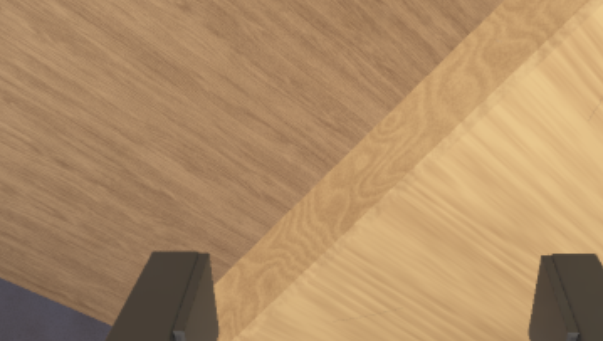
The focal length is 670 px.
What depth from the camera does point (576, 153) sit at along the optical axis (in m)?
0.169

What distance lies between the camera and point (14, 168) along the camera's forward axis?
1.083m

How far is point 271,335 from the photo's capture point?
185 mm

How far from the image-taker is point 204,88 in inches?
41.62
